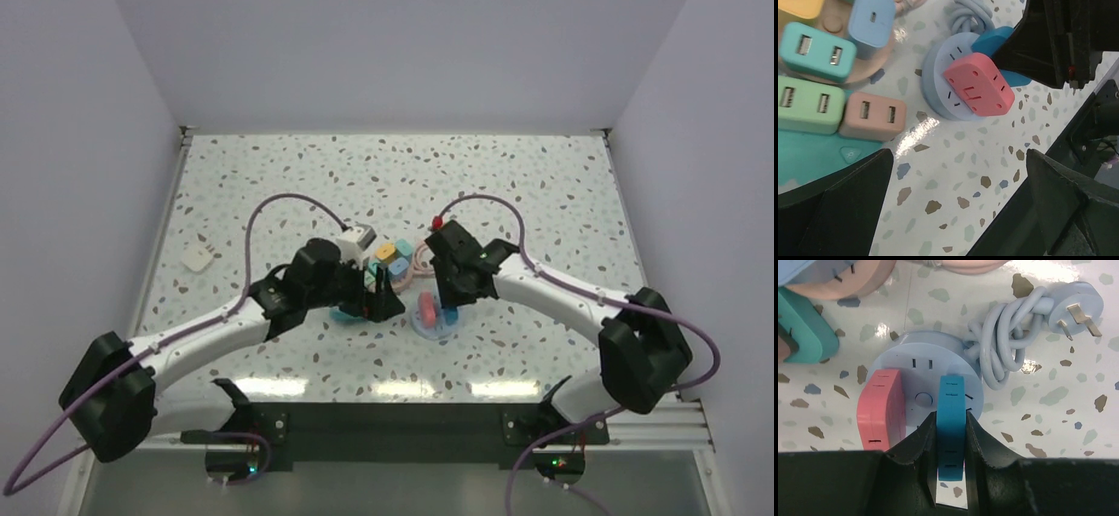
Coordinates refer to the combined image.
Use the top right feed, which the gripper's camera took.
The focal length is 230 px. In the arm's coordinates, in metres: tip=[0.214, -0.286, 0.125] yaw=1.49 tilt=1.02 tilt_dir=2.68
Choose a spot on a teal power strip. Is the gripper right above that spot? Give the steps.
Teal power strip: pixel (801, 155)
Where the gripper would land: (905, 144)
Error right in the image ≈ -0.088 m
Error up in the image ≈ -0.004 m
Image right, in the arm's axes = (cos(yaw), sin(yaw)) = (cos(1.49), sin(1.49)) = (0.081, 0.997)
Image up, in the arm's axes = (-sin(yaw), cos(yaw)) = (-0.997, 0.081)
Move = error right * image right + error up * image up = -0.088 * (0.081, 0.997) + (-0.004) * (-0.997, 0.081) = (-0.003, -0.088) m
New position = tip + move = (0.214, -0.286) + (-0.003, -0.088) = (0.211, -0.374) m
Distance to move = sqrt((-0.003)^2 + (-0.088)^2) = 0.088 m
Lined up (within 0.02 m)? 0.088 >= 0.02, so no
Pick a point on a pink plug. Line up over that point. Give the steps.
Pink plug: pixel (976, 87)
Where the gripper would land: (905, 144)
Error right in the image ≈ 0.047 m
Error up in the image ≈ 0.056 m
Image right, in the arm's axes = (cos(yaw), sin(yaw)) = (cos(1.49), sin(1.49)) = (0.081, 0.997)
Image up, in the arm's axes = (-sin(yaw), cos(yaw)) = (-0.997, 0.081)
Move = error right * image right + error up * image up = 0.047 * (0.081, 0.997) + 0.056 * (-0.997, 0.081) = (-0.052, 0.051) m
New position = tip + move = (0.214, -0.286) + (-0.052, 0.051) = (0.162, -0.235) m
Distance to move = sqrt((-0.052)^2 + 0.051^2) = 0.073 m
Lined up to begin with (within 0.02 m)? 0.073 >= 0.02, so no
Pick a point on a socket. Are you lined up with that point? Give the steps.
Socket: pixel (938, 78)
Where the gripper would land: (905, 144)
Error right in the image ≈ 0.022 m
Error up in the image ≈ 0.067 m
Image right, in the arm's axes = (cos(yaw), sin(yaw)) = (cos(1.49), sin(1.49)) = (0.081, 0.997)
Image up, in the arm's axes = (-sin(yaw), cos(yaw)) = (-0.997, 0.081)
Move = error right * image right + error up * image up = 0.022 * (0.081, 0.997) + 0.067 * (-0.997, 0.081) = (-0.065, 0.027) m
New position = tip + move = (0.214, -0.286) + (-0.065, 0.027) = (0.149, -0.259) m
Distance to move = sqrt((-0.065)^2 + 0.027^2) = 0.070 m
Lined up (within 0.02 m)? 0.070 >= 0.02, so no
